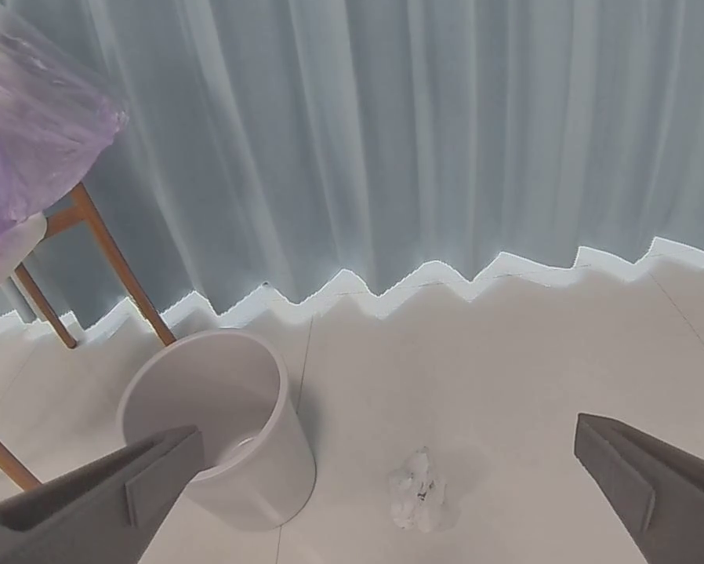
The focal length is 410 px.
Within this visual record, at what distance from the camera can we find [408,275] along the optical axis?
110.2 cm

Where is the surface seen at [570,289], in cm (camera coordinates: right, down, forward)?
(56.2, 2.9, 96.6)

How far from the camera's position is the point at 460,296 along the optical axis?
1023 millimetres

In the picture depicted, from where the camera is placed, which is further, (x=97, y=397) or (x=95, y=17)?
(x=97, y=397)

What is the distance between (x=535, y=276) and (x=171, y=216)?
922 mm

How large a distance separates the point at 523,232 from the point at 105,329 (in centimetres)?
118.6

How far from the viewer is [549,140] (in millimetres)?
712

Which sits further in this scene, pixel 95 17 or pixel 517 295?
pixel 517 295

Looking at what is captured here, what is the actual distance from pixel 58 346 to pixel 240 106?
3.083 feet

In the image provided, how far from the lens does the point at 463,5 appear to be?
552mm

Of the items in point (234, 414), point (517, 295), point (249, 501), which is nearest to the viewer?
point (249, 501)

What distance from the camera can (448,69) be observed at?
0.646 m

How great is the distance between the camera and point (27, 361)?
105.1cm

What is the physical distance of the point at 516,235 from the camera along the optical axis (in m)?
0.894

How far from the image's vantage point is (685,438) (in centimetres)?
58.4

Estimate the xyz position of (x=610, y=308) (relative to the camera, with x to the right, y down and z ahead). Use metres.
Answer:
(0.625, 0.077, 0.879)

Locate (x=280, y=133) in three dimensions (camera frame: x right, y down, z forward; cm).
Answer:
(-14.8, -29.6, 78.5)

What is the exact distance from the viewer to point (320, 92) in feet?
2.318

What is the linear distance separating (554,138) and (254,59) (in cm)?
59.8

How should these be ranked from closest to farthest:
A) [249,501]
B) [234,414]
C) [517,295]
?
[249,501]
[234,414]
[517,295]

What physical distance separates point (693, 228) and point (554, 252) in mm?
392

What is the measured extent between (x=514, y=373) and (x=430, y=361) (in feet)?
0.591

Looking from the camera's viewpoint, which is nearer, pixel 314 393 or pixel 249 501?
pixel 249 501
